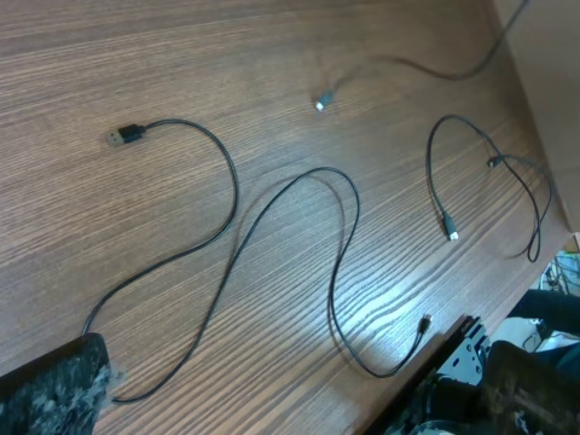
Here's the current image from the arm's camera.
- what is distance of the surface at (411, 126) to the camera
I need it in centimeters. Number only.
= 56.9
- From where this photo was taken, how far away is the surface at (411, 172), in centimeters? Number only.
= 55.8
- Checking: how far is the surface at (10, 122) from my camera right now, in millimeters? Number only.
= 320
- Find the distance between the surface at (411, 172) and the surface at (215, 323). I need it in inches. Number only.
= 13.6
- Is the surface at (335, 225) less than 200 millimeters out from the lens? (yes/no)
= no
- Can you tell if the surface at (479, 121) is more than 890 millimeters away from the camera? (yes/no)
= no
